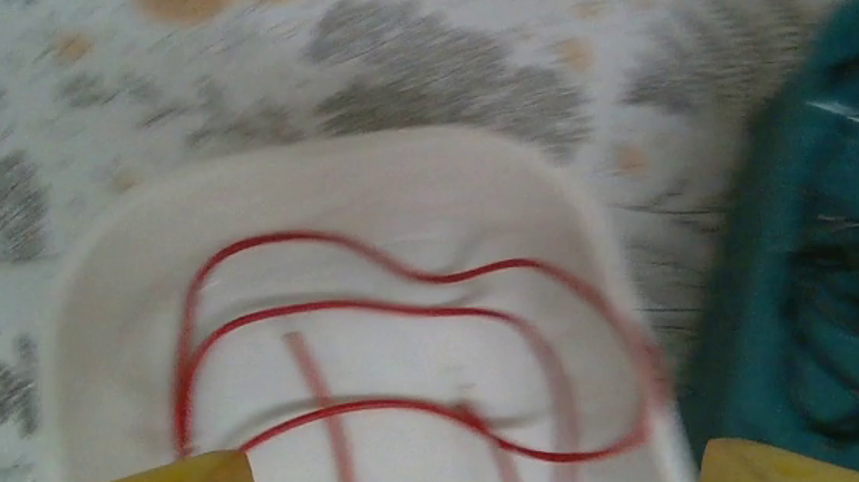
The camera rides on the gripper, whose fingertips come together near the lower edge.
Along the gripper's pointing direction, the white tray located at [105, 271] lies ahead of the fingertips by 11.4 centimeters.
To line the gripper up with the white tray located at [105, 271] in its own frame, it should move 12.7 centimeters to the left and 2.3 centimeters down.
